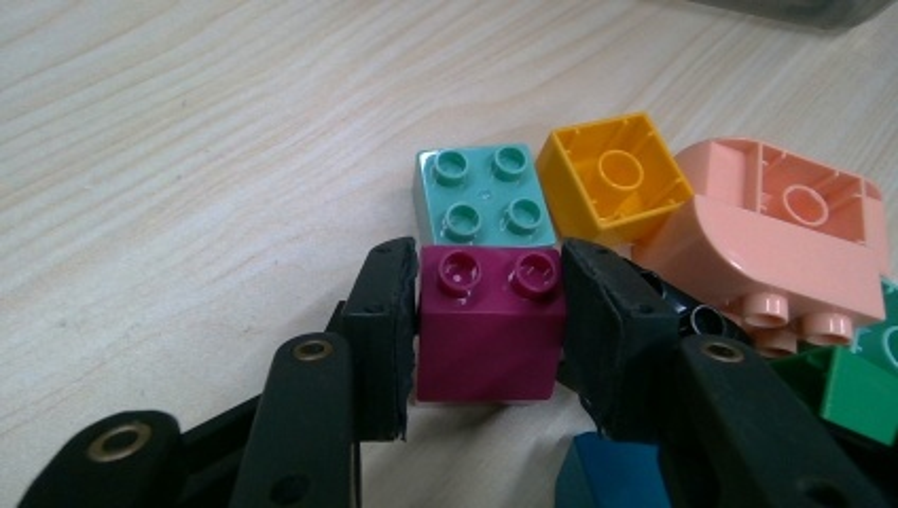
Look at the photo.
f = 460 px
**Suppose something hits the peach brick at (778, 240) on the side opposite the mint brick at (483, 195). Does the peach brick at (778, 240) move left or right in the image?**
left

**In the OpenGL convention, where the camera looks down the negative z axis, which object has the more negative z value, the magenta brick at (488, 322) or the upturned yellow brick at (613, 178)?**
the upturned yellow brick

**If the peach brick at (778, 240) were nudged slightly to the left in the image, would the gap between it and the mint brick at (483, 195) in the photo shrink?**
yes

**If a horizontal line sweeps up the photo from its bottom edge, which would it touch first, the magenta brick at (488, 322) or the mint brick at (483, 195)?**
the magenta brick

